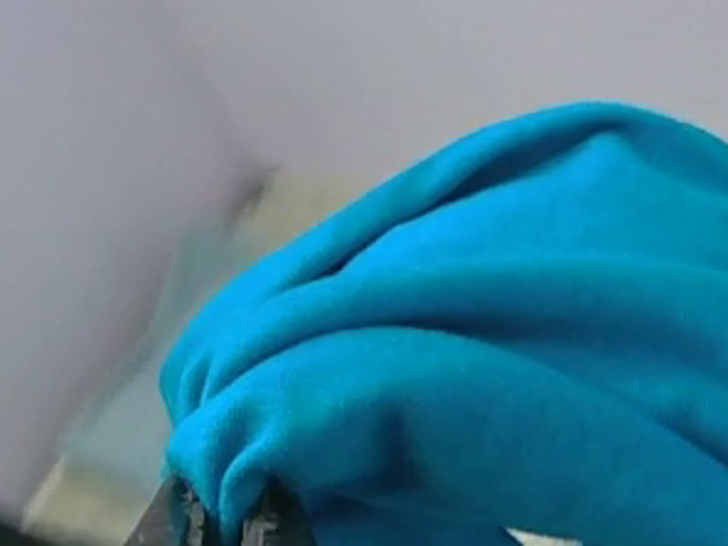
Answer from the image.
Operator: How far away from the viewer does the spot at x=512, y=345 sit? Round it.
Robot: Around 0.14 m.
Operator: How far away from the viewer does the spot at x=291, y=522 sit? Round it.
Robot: Around 0.11 m.
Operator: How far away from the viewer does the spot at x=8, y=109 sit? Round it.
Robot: Around 0.87 m.
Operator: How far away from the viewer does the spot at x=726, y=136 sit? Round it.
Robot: Around 0.70 m.
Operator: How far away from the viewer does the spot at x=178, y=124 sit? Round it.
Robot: Around 1.02 m.
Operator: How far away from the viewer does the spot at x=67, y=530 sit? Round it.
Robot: Around 0.84 m.
